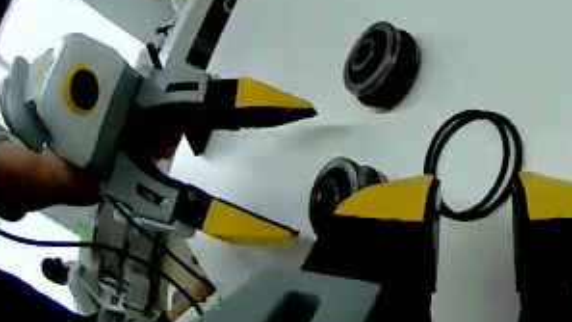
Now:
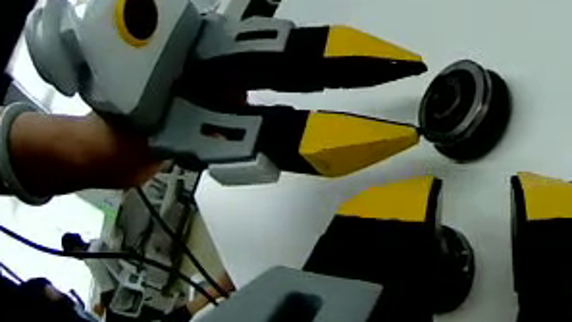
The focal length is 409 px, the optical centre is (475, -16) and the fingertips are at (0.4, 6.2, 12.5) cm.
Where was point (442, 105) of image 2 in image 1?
[359, 59]
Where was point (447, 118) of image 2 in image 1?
[362, 70]
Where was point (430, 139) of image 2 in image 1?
[350, 90]
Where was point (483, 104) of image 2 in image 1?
[392, 55]
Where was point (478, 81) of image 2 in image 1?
[389, 37]
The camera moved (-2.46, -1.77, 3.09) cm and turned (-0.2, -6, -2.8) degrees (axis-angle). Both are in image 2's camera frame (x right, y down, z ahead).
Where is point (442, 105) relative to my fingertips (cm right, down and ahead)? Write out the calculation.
In image 1: (359, 59)
Lens distortion: small
With the camera's turn undone = (359, 59) rotated by (0.2, 6, 2.8) degrees = (401, 51)
Parallax in y = 51 - 105 = -54 px
Pixels from centre = 51 - (-16) = 67 px
Depth = (focal length * move down - pixels from centre * move ahead) / parallax = (409 * (-1.77) - 67 * 3.09) / (-54) = (-723.93 - 207.03) / (-54) = -930.96 / (-54) = 17.2 cm
Right of the camera: about -1.5 cm
Down from the camera: about 5.2 cm
Offset = (right, down, depth) - fingertips = (-1.5, 5.2, 17.2) - (0.4, 6.2, 12.5) = (-1.9, -1.0, 4.7) cm
If I closed now, would that point be between the fingertips? no
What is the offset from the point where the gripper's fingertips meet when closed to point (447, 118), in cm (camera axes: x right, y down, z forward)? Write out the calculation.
In image 1: (362, 70)
Lens distortion: small
With the camera's turn undone = (362, 70) rotated by (0.2, 6, 2.8) degrees = (403, 62)
Parallax in y = 62 - 118 = -56 px
Pixels from centre = 62 - (-16) = 78 px
Depth = (focal length * move down - pixels from centre * move ahead) / parallax = (409 * (-1.77) - 78 * 3.09) / (-56) = (-723.93 - 241.02) / (-56) = -964.95 / (-56) = 17.2 cm
Right of the camera: about -1.2 cm
Down from the camera: about 5.9 cm
Offset = (right, down, depth) - fingertips = (-1.2, 5.9, 17.2) - (0.4, 6.2, 12.5) = (-1.6, -0.3, 4.7) cm
If I closed now, would that point be between the fingertips? no
